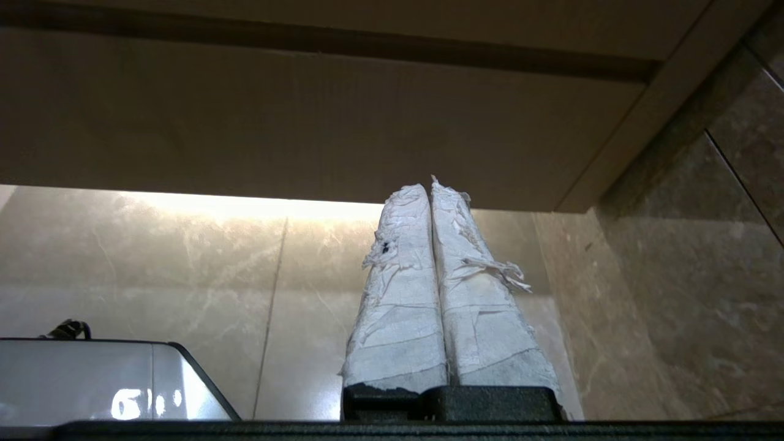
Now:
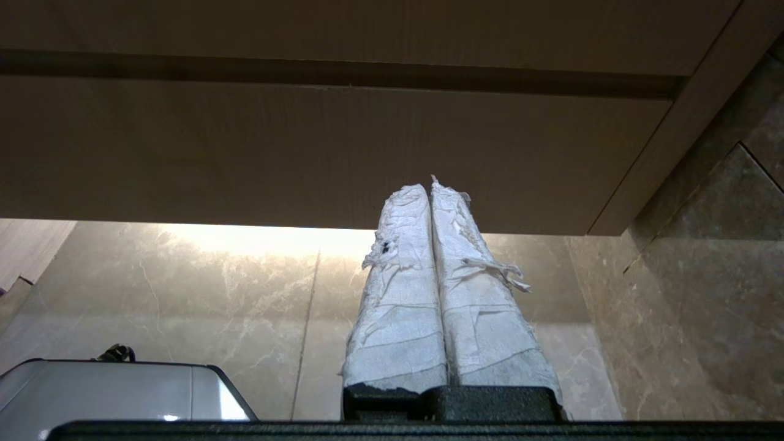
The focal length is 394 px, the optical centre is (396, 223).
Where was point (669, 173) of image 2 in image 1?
[637, 156]
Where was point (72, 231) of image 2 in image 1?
[13, 194]
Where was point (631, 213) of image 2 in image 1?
[597, 192]
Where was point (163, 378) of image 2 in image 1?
[121, 357]
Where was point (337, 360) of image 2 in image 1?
[305, 332]
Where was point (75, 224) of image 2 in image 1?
[16, 187]
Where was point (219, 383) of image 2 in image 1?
[182, 361]
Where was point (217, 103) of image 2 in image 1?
[173, 65]
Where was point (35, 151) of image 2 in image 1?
out of view
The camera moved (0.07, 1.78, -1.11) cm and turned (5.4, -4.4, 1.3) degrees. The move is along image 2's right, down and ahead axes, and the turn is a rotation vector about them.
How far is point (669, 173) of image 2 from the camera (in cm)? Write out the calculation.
Same point in image 1: (637, 156)
Lens distortion: small
Corrected for the turn = (637, 156) rotated by (-5.4, 4.4, -1.3) degrees = (676, 185)
Shift in y = 185 − 173 = 12 px
Pixels from centre = 185 − 223 = -38 px
Depth = (focal length × move down − pixels from centre × move ahead) / shift = (394 × 1.78 − (-38) × (-1.11)) / 12 = (701.32 − 42.18) / 12 = 659.14 / 12 = 54.9 cm
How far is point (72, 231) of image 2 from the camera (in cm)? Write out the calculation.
Same point in image 1: (13, 194)
Lens distortion: too large to triangulate
Estimated depth ≈ 87.3 cm
